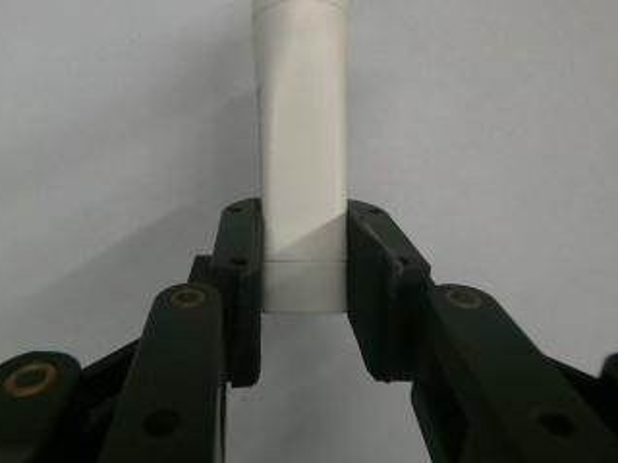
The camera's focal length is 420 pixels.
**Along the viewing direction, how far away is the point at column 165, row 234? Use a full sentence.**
The point at column 165, row 234 is at a depth of 12.7 cm.

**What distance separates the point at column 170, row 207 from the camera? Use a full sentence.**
The point at column 170, row 207 lies at roughly 12.9 cm from the camera.

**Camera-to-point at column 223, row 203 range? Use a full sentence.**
Judging by eye, the point at column 223, row 203 is 13.4 cm from the camera.

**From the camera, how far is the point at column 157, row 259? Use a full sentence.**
The z-distance from the camera to the point at column 157, row 259 is 12.5 cm.

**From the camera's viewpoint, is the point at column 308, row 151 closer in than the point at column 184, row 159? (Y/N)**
Y

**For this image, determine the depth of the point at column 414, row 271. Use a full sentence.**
The distance between the lens and the point at column 414, row 271 is 7.5 cm.

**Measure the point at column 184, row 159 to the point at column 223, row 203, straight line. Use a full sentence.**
The straight-line distance between the point at column 184, row 159 and the point at column 223, row 203 is 1.9 cm.

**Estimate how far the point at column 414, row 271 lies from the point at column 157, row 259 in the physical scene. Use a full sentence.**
As the crow flies, the point at column 157, row 259 to the point at column 414, row 271 is 8.2 cm.

